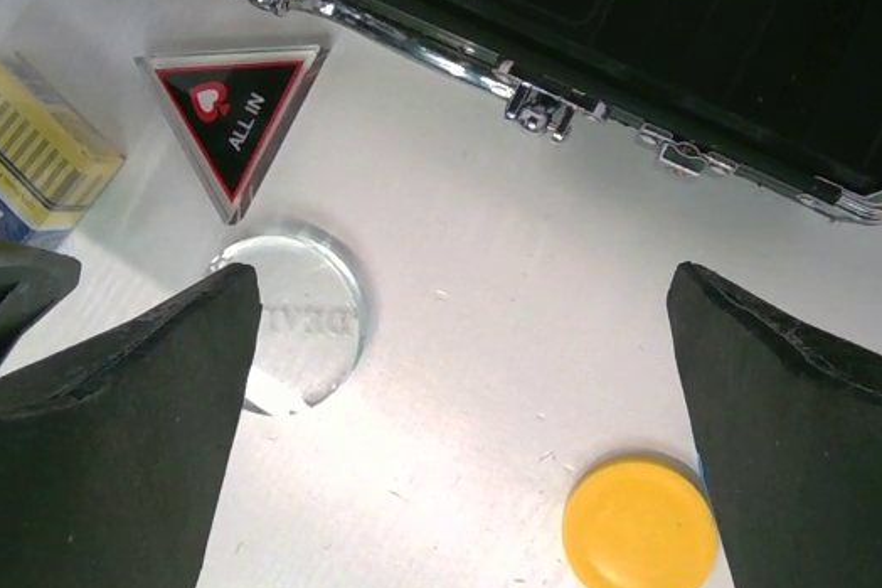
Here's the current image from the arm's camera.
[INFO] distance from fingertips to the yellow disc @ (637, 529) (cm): 13.9
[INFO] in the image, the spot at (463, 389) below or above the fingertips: below
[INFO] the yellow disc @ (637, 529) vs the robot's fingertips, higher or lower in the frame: lower
